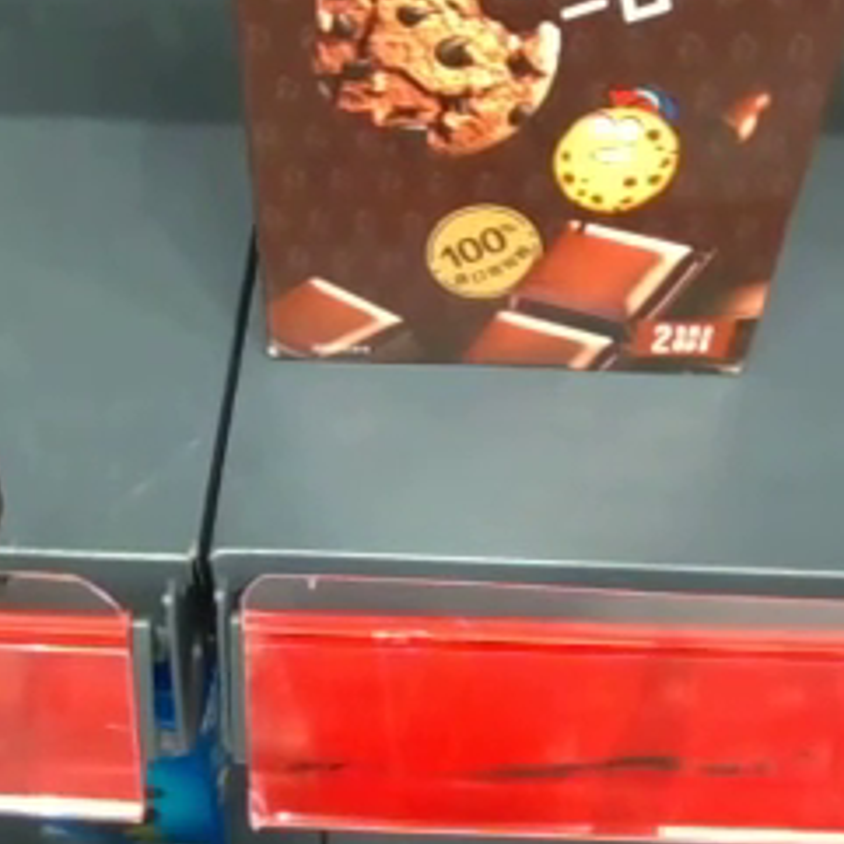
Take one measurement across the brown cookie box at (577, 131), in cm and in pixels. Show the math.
Real size ≈ 9.2 cm
Edges: (250, 131), (817, 131)
Size in pixels = 817 - 250 = 567 px
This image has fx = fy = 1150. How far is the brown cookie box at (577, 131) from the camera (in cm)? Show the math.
Distance = focal length * real size / size in pixels = 1150 * 9.2 / 567 = 18.7 cm
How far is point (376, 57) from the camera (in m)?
0.179
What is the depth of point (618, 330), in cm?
21.3
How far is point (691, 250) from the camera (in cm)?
20.1
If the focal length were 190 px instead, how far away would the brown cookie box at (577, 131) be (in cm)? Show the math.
Distance = focal length * real size / size in pixels = 190 * 9.2 / 567 = 3.1 cm
